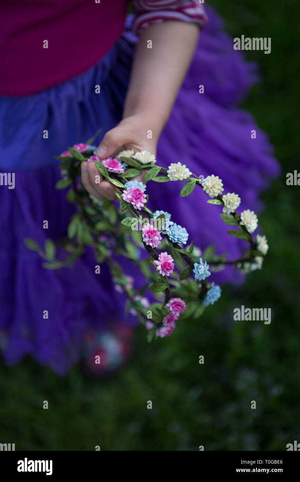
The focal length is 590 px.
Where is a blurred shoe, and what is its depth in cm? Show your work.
Location: (106, 351)
Edges: (84, 373), (130, 327)
Apparent size = √((130 − 84)² + (373 − 327)²) = 65 px
Real size ≈ 7.5 cm
Distance = focal length × real size / apparent size = 590 × 7.5 / 65 = 68.1 cm
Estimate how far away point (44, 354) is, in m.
0.568
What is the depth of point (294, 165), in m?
0.847
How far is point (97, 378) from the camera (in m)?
0.671
